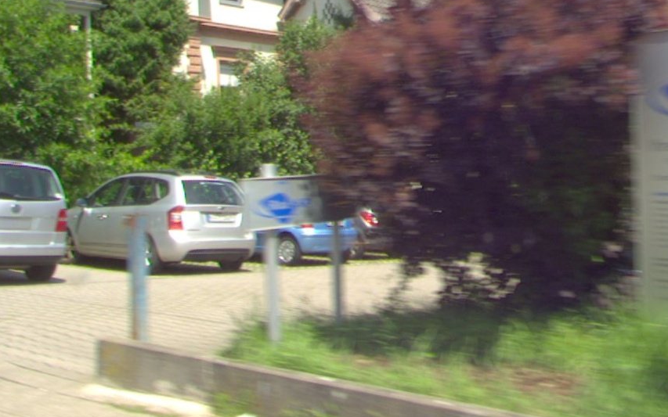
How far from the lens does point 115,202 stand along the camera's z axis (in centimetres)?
1409

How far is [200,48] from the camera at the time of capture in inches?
935

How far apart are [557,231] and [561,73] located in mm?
1391

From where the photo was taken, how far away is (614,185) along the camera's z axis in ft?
18.2

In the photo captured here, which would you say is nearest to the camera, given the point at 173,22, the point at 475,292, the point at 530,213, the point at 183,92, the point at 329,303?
the point at 530,213

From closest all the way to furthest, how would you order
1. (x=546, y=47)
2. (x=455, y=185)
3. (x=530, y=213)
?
(x=546, y=47)
(x=455, y=185)
(x=530, y=213)

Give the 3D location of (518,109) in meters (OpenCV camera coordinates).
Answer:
(1.02, -0.52, 4.11)

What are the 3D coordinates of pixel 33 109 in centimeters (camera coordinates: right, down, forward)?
(-519, -171, 1458)

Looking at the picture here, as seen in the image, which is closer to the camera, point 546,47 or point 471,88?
point 546,47

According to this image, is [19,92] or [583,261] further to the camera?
[19,92]

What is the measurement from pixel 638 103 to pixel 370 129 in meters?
1.70

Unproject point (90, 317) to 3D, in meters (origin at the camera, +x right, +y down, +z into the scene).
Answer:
(-2.27, 0.99, 7.92)

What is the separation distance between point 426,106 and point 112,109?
52.3 ft

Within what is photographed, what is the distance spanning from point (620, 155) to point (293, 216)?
217 cm

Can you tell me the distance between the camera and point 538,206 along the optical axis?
5028 mm

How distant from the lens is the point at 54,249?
436 inches

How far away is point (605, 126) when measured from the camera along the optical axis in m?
4.69

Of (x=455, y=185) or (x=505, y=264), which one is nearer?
(x=455, y=185)

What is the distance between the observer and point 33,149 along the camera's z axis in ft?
49.9

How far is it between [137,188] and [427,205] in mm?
10305

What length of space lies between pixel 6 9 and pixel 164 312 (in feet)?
27.4

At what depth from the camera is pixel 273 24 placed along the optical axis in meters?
26.2

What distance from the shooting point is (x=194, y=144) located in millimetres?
18162
